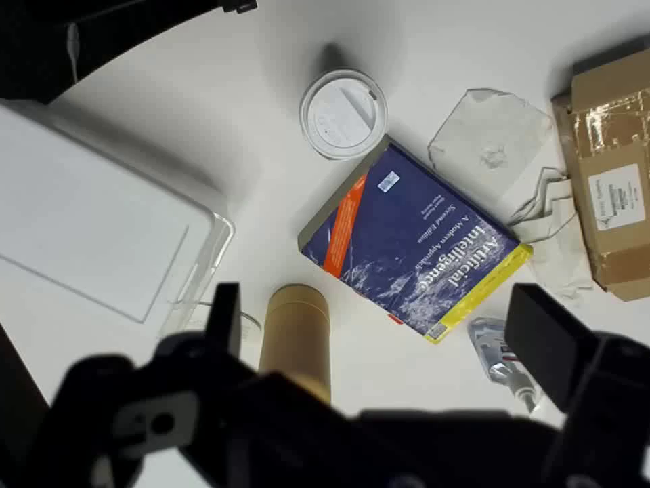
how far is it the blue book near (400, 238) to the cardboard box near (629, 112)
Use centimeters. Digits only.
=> 28.4
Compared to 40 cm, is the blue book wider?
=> Nope.
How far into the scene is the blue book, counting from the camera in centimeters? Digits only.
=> 64.4
